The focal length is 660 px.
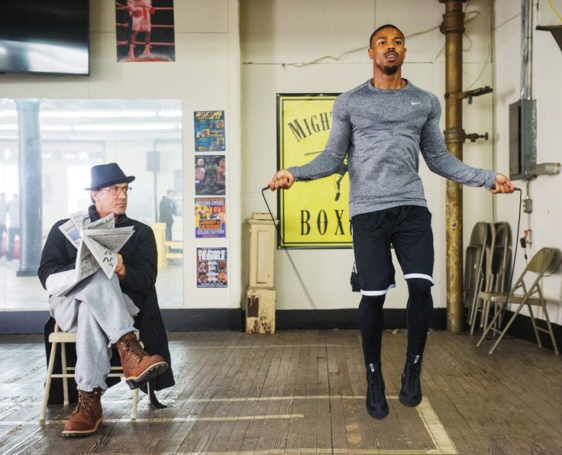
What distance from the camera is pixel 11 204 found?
6.33 meters

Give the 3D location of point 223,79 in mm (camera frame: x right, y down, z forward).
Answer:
(-553, -1417, 6328)

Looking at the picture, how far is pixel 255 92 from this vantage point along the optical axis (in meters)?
6.55

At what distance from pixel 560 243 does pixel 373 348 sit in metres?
2.74

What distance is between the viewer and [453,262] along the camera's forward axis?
6242mm

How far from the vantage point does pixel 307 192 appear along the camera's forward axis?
6.52 metres

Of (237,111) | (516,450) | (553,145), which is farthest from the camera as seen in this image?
(237,111)

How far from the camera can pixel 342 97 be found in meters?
3.19

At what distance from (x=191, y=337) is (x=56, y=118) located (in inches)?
97.4

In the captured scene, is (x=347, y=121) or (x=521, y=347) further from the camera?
(x=521, y=347)

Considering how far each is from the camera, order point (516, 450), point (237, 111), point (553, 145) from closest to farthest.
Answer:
point (516, 450) → point (553, 145) → point (237, 111)

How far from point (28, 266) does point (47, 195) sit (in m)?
0.70

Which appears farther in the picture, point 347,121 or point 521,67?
point 521,67

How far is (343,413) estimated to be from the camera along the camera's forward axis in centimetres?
340

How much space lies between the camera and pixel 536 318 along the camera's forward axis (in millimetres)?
5492

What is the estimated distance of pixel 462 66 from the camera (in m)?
6.36

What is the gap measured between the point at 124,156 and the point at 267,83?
158cm

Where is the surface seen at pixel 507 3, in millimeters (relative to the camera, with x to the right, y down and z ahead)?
(2090, -2069, 6094)

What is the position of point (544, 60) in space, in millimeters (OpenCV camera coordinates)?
(2152, -1365, 5398)

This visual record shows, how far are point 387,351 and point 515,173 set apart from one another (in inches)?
77.1

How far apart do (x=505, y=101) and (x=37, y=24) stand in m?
4.39

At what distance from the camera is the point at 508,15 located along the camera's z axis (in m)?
6.08

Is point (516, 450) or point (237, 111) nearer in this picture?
point (516, 450)
